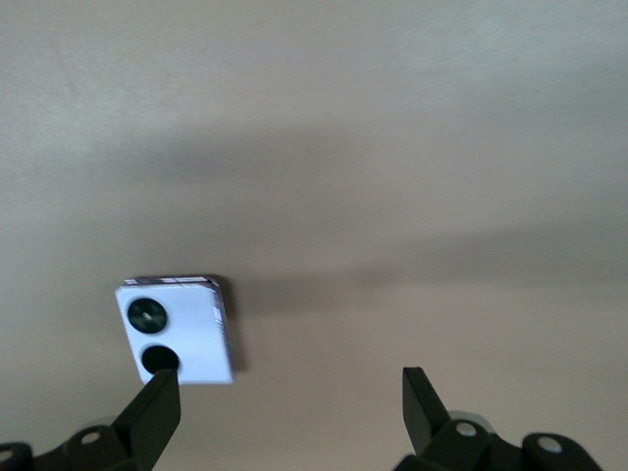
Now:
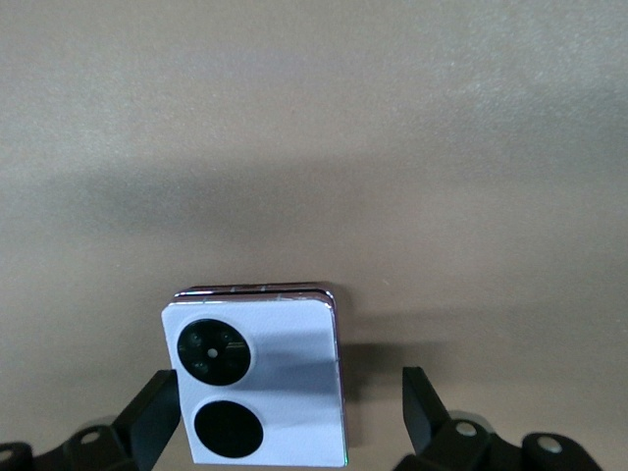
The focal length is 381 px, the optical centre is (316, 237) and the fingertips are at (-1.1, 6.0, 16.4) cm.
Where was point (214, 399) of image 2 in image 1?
[149, 343]
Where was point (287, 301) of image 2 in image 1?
[186, 287]
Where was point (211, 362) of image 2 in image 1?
[146, 322]
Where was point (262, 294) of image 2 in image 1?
[174, 283]
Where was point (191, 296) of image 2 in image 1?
[134, 283]
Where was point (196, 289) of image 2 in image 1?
[137, 279]
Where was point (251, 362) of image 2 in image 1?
[168, 321]
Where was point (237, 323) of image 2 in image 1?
[160, 299]
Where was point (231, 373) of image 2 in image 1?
[156, 327]
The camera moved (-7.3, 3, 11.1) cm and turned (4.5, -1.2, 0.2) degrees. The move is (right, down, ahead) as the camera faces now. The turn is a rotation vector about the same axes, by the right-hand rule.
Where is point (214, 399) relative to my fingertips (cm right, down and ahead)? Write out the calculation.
Match in image 1: (149, 343)
Lens distortion: small
Corrected for the turn = (149, 343) rotated by (-4.5, 1.2, -0.2) degrees = (155, 375)
Disparity in x = 155 - 214 = -59 px
Pixels from centre = 155 - 316 = -161 px
Depth = (focal length × move right - pixels from centre × move ahead) / disparity = (381 × (-7.3) - (-161) × 11.1) / (-59) = (-2781.3 - (-1787.1)) / (-59) = -994.2 / (-59) = 16.9 cm
Right of the camera = (x - centre x) × depth / focal length = (214 - 316) × 16.9 / 381 = -4.5 cm
Down from the camera = (y - centre y) × depth / focal length = (399 - 237) × 16.9 / 381 = 7.2 cm
Offset = (right, down, depth) - fingertips = (-4.5, 7.2, 16.9) - (-1.1, 6.0, 16.4) = (-3.4, 1.2, 0.5) cm
Between the fingers? maybe
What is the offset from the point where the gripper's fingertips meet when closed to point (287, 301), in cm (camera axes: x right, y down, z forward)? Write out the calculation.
Match in image 1: (186, 287)
Lens distortion: small
Corrected for the turn = (186, 287) rotated by (-4.5, 1.2, -0.2) degrees = (193, 318)
Disparity in x = 193 - 287 = -94 px
Pixels from centre = 193 - 316 = -123 px
Depth = (focal length × move right - pixels from centre × move ahead) / disparity = (381 × (-7.3) - (-123) × 11.1) / (-94) = (-2781.3 - (-1365.3)) / (-94) = -1416 / (-94) = 15.1 cm
Right of the camera = (x - centre x) × depth / focal length = (287 - 316) × 15.1 / 381 = -1.1 cm
Down from the camera = (y - centre y) × depth / focal length = (301 - 237) × 15.1 / 381 = 2.5 cm
Offset = (right, down, depth) - fingertips = (-1.1, 2.5, 15.1) - (-1.1, 6.0, 16.4) = (0.0, -3.5, -1.3) cm
Between the fingers? no
